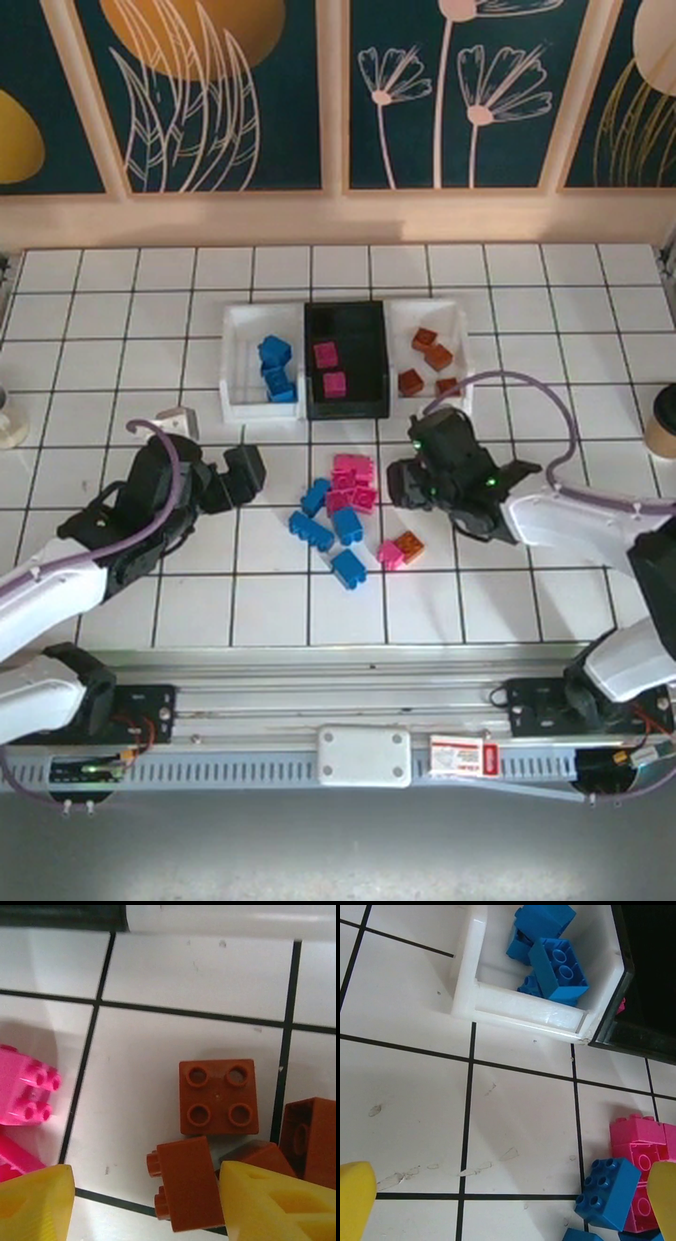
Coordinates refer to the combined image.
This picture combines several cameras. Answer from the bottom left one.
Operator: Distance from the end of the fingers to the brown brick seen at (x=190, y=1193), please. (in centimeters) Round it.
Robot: approximately 2cm
